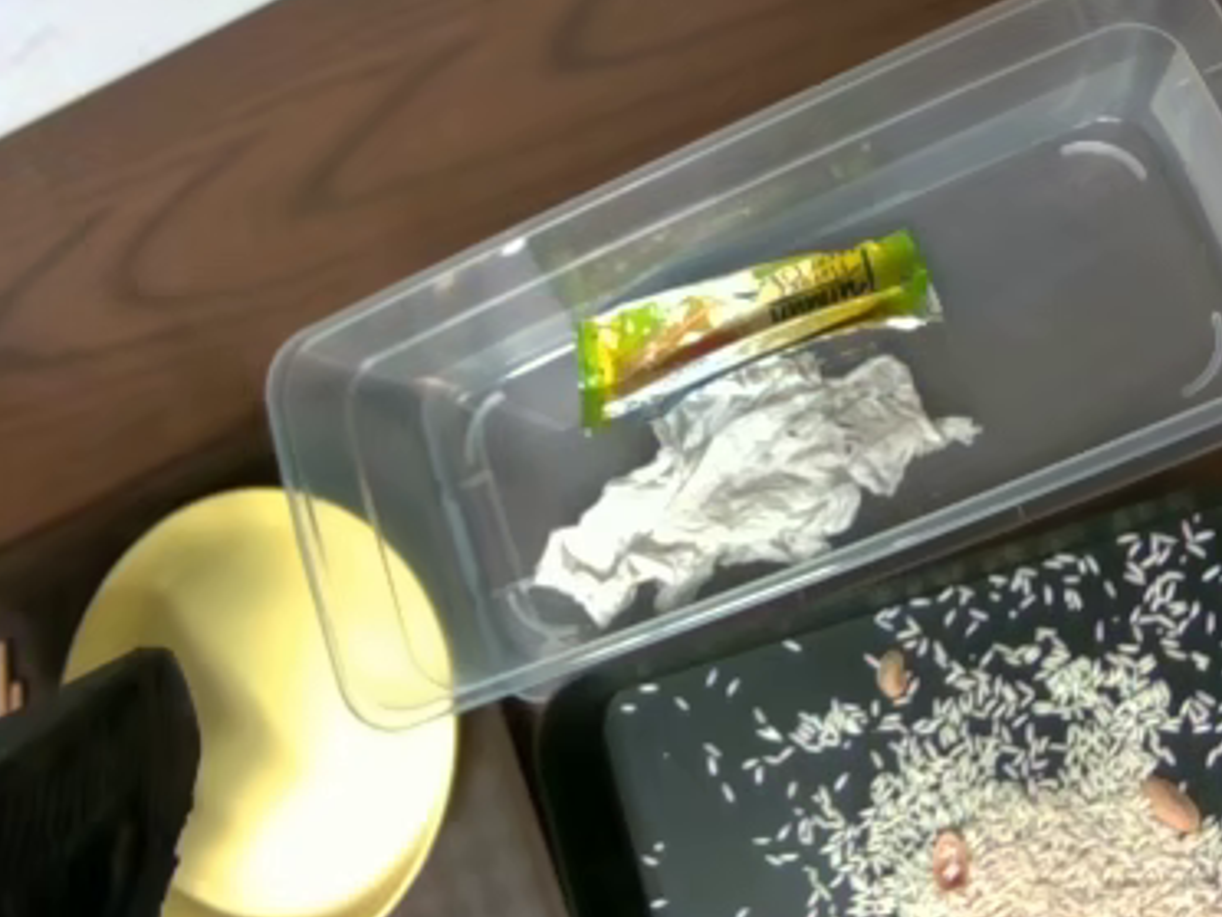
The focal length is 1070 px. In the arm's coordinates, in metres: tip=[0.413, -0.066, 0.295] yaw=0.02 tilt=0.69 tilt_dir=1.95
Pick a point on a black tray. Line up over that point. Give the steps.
Black tray: pixel (734, 652)
Where the gripper would land: (944, 628)
Gap right in the picture ≈ -0.076 m
Gap up in the picture ≈ -0.010 m
Picture right, in the arm's axes = (cos(yaw), sin(yaw)) = (cos(0.02), sin(0.02)) = (1.000, 0.020)
Picture up, in the arm's axes = (-sin(yaw), cos(yaw)) = (-0.020, 1.000)
Move = gap right · picture right + gap up · picture up = -0.076 · (1.000, 0.020) + (-0.010) · (-0.020, 1.000) = (-0.076, -0.012) m
Target = tip + move = (0.413, -0.066) + (-0.076, -0.012) = (0.337, -0.078) m
Length of the move = √((-0.076)² + (-0.012)²) = 0.077 m
Lined up to begin with (within 0.02 m)? 0.077 ≥ 0.02, so no
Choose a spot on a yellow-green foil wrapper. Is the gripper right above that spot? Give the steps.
Yellow-green foil wrapper: pixel (684, 333)
Where the gripper would land: (944, 628)
Gap right in the picture ≈ -0.088 m
Gap up in the picture ≈ 0.105 m
Picture right, in the arm's axes = (cos(yaw), sin(yaw)) = (cos(0.02), sin(0.02)) = (1.000, 0.020)
Picture up, in the arm's axes = (-sin(yaw), cos(yaw)) = (-0.020, 1.000)
Move = gap right · picture right + gap up · picture up = -0.088 · (1.000, 0.020) + 0.105 · (-0.020, 1.000) = (-0.090, 0.103) m
Target = tip + move = (0.413, -0.066) + (-0.090, 0.103) = (0.323, 0.037) m
Length of the move = √((-0.090)² + 0.103²) = 0.137 m
Lined up (within 0.02 m)? 0.137 ≥ 0.02, so no
